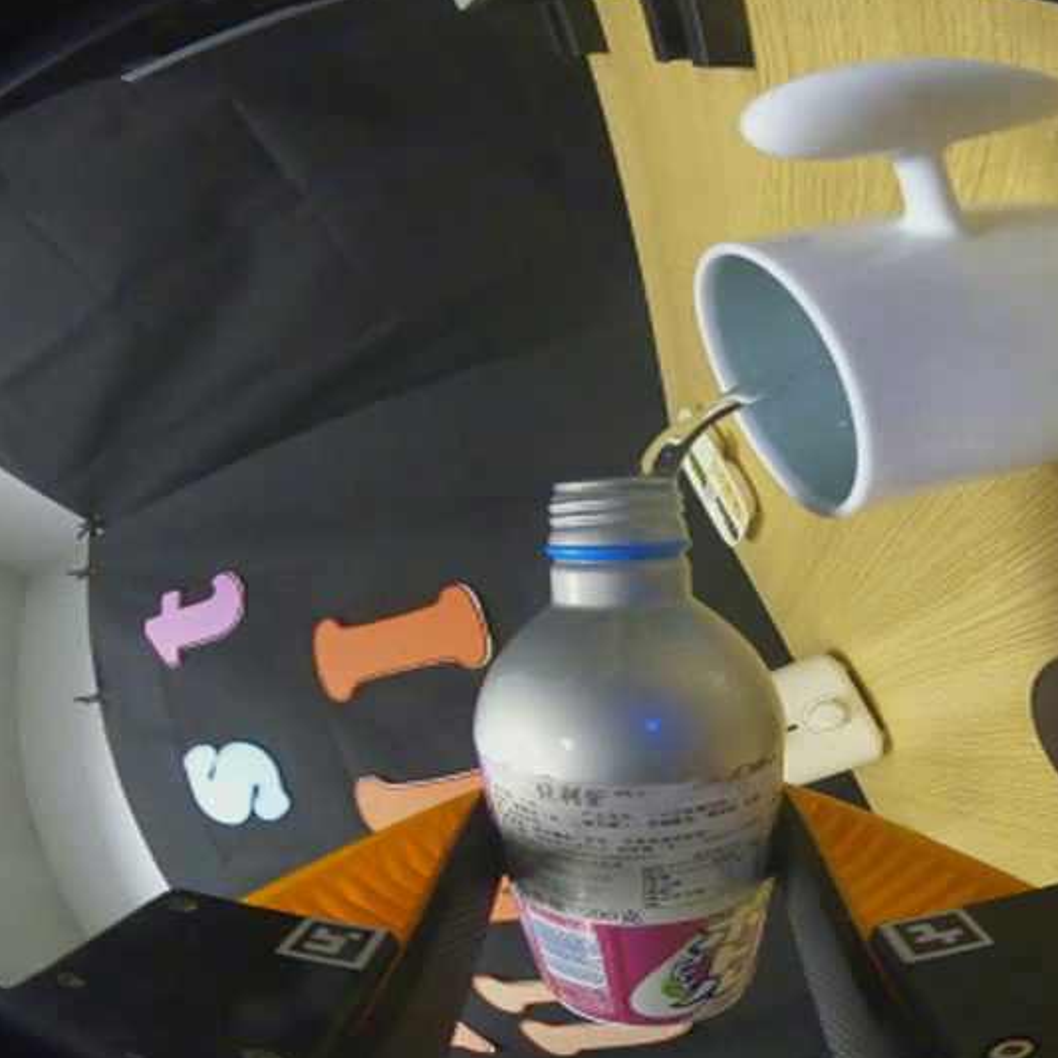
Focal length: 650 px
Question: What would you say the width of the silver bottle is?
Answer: 5.5 centimeters

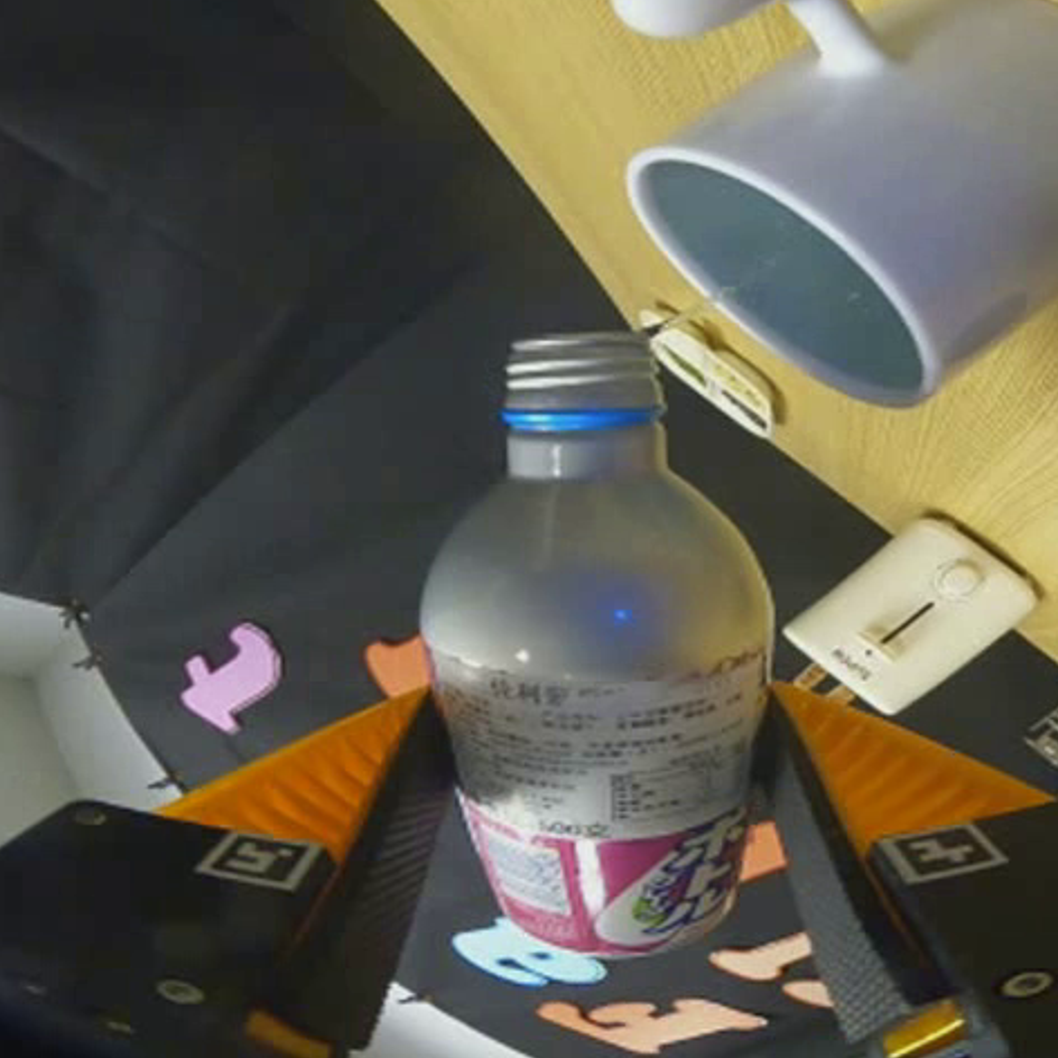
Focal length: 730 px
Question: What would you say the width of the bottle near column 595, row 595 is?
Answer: 5.6 centimeters

